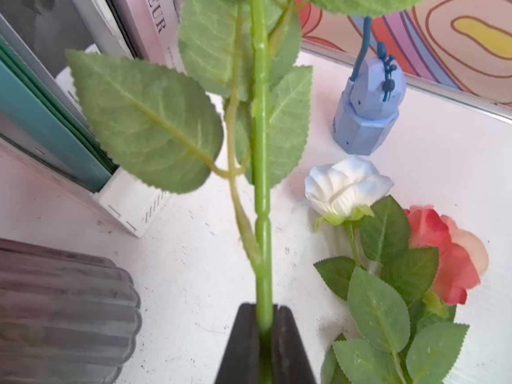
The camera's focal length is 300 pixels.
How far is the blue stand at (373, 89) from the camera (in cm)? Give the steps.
True size ~ 5.8 cm
Edges: (347, 82), (403, 98)
Size in the image = sqrt((403 - 347)**2 + (98 - 82)**2) = 58 px
Distance from the camera = focal length * true size / size in the image = 300 * 5.8 / 58 = 30.0 cm
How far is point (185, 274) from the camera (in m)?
0.276
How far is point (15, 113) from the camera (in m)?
0.172
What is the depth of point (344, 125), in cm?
33.2
